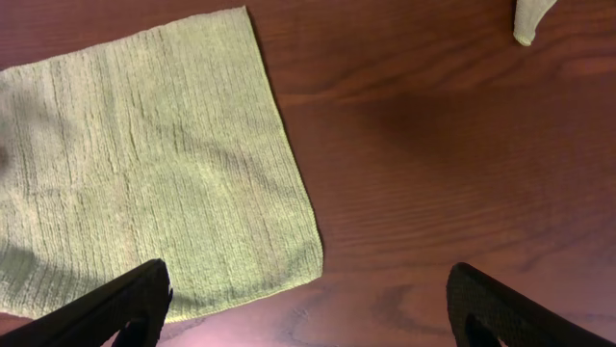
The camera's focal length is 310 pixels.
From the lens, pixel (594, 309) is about 27.0 cm away.
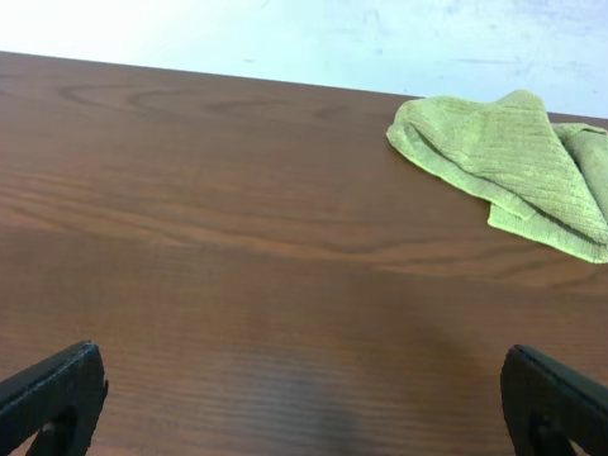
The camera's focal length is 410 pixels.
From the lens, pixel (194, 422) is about 22.8 cm away.
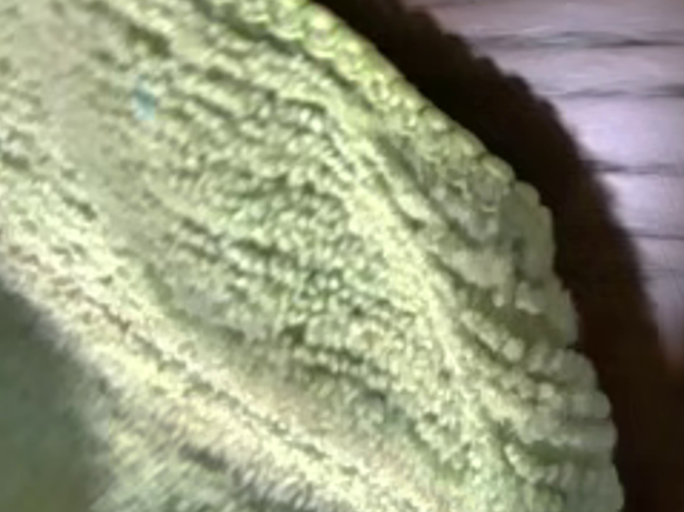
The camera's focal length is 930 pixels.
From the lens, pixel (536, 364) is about 7.9 cm away.
